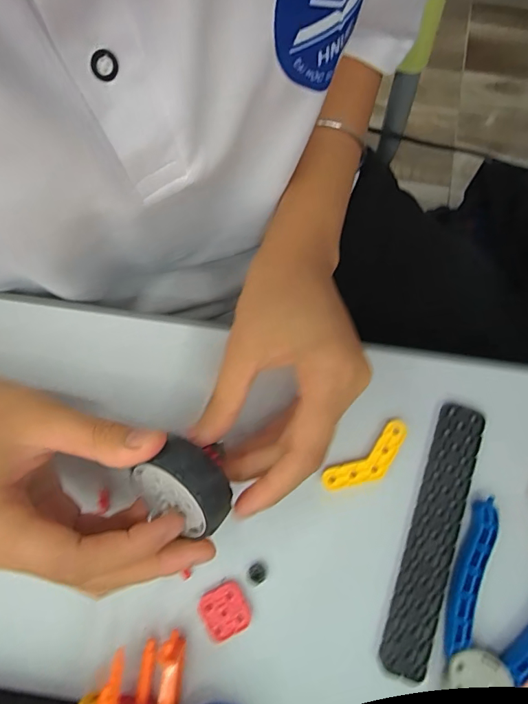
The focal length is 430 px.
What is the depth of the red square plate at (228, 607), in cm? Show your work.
Endpoints: (214, 587), (237, 634)
Physical span ≈ 3.0 cm
Apparent span = sqrt((237 - 214)^2 + (634 - 587)^2) = 52 px
Distance from the camera = focal length * physical span / apparent span = 430 * 3.0 / 52 = 24.8 cm
